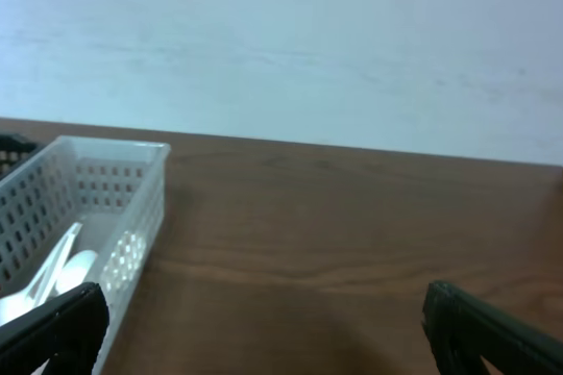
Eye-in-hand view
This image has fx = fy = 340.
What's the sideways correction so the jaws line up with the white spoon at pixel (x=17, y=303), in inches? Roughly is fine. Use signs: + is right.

-8

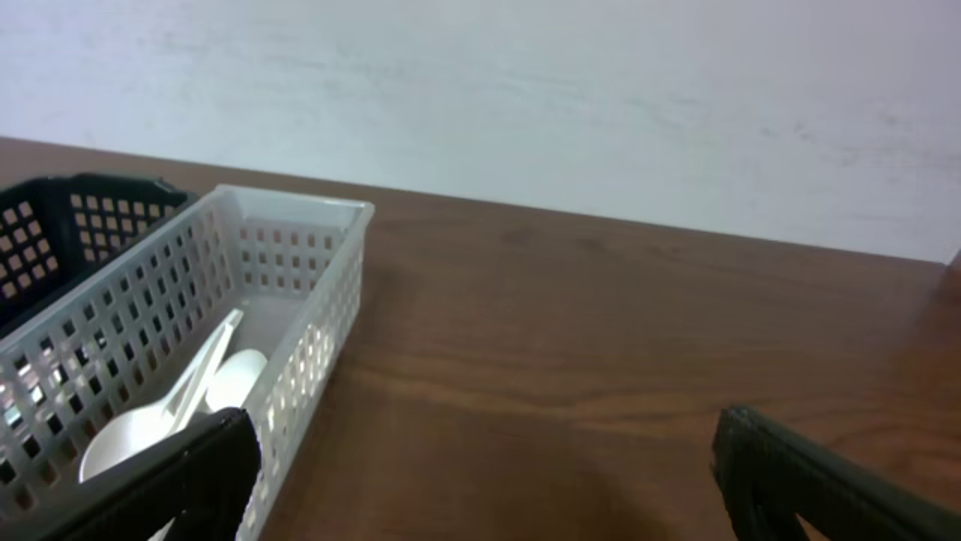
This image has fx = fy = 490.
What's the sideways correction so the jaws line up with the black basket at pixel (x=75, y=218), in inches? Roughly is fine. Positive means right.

-12

